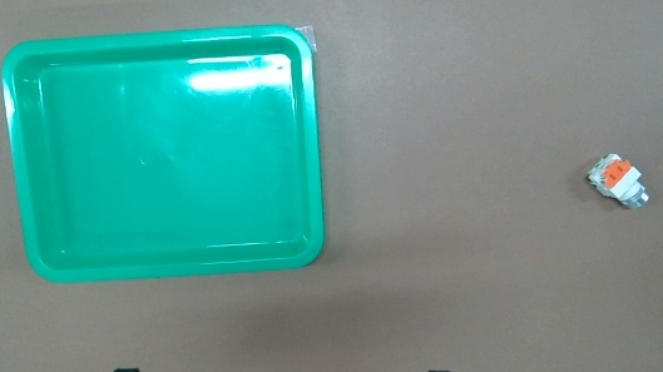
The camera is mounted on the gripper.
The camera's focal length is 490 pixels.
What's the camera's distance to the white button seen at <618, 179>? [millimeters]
I'd estimate 530 millimeters.
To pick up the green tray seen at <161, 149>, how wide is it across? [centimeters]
33.4 centimeters
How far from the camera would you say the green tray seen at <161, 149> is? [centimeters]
That's 54.9 centimeters.
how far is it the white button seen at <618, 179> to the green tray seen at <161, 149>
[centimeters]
Around 51.0 centimeters.
